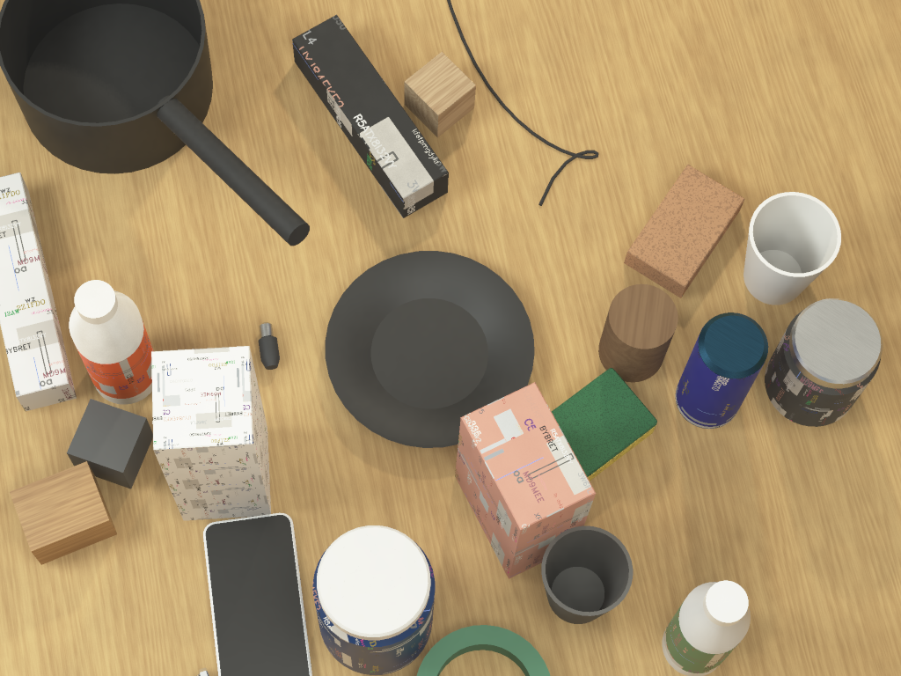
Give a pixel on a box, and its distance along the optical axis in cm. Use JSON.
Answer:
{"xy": [370, 116], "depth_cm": 157.8}

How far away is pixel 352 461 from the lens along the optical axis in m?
1.519

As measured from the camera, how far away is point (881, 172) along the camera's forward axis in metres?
1.619

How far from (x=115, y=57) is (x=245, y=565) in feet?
1.529

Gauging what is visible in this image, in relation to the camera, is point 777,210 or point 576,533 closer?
point 576,533

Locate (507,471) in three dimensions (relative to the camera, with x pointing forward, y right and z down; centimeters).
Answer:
(135.6, 4.1, 9.6)

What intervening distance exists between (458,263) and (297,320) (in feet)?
0.463

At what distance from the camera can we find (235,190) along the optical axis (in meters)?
1.483

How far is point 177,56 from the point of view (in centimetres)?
163.5

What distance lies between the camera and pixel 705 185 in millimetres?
1581

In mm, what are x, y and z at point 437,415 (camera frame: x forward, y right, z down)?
(1527, -10, 62)

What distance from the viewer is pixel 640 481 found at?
151.9 cm

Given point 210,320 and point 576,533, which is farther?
point 210,320

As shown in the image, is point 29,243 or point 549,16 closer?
point 29,243

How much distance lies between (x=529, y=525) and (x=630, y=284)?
0.309m

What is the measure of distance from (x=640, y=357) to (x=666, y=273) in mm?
96

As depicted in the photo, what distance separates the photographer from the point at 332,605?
52.64 inches

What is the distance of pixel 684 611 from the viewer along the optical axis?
1368 millimetres

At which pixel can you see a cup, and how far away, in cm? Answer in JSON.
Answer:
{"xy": [585, 574], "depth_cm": 148.8}
